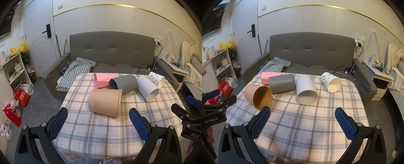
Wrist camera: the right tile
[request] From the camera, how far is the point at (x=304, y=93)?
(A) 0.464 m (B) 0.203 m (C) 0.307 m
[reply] C
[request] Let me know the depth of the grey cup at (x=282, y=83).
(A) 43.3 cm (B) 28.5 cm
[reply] B
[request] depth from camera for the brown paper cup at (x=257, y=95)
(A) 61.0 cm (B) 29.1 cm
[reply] B
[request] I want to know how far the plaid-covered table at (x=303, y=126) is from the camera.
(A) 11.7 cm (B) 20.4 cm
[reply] B
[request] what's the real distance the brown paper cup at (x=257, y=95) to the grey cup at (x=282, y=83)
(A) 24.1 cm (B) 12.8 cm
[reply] B
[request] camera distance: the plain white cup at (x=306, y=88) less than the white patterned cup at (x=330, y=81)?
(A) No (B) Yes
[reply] B
